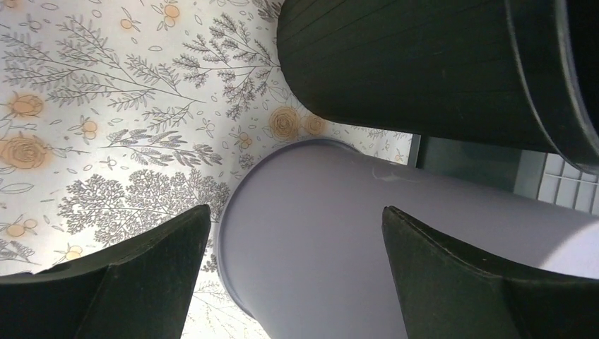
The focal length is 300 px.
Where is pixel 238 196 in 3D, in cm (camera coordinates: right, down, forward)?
(-6.8, 2.6, 33.0)

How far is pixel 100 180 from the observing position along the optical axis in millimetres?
280

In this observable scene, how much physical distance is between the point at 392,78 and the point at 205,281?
28.7 centimetres

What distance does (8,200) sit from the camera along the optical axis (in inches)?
9.93

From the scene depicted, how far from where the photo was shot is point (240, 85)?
1.068ft

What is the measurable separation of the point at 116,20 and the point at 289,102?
18.2 cm

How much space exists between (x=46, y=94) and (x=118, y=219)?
0.404 ft

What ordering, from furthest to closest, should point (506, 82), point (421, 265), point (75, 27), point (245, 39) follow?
point (245, 39) → point (75, 27) → point (506, 82) → point (421, 265)

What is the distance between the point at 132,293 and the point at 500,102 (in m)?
0.16

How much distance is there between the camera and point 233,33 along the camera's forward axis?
0.32 meters

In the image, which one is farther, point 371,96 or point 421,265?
point 371,96

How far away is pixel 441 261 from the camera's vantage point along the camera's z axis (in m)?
0.09

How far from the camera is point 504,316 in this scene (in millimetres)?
62

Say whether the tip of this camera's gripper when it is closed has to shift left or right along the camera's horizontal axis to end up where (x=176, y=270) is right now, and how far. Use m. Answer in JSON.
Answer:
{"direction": "left", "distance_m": 0.043}

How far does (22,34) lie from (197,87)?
0.450 feet

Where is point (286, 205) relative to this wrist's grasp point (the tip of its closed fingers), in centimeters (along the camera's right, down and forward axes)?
(-1.0, 0.9, 10.8)

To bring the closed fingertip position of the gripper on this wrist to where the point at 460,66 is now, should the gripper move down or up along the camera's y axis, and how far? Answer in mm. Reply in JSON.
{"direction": "up", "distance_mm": 69}

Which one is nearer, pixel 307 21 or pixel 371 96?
pixel 371 96

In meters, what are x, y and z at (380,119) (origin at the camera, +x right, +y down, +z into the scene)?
(0.064, -0.043, 0.244)

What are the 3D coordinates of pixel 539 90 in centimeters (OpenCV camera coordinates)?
(9.3, -3.2, 11.8)

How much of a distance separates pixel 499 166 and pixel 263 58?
29.7 centimetres

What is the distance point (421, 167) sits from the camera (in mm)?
446

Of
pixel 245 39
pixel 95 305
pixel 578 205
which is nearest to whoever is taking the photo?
pixel 95 305

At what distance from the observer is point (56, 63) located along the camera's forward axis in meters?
0.25

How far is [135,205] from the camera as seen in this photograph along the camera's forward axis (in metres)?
0.30

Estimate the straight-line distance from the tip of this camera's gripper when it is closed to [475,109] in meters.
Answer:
0.10
